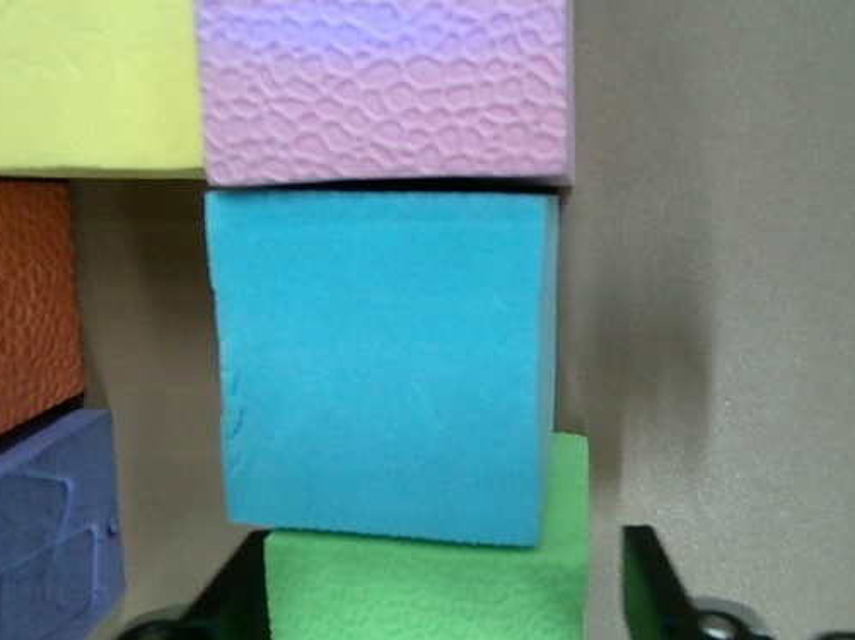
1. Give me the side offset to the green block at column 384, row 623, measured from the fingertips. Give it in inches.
0.4 inches left
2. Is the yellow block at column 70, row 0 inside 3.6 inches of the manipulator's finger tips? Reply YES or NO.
NO
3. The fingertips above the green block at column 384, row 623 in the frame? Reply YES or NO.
YES
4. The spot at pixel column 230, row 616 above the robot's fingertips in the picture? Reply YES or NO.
NO
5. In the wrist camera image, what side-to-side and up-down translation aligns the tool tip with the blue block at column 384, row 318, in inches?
0.3 inches left; 2.5 inches up
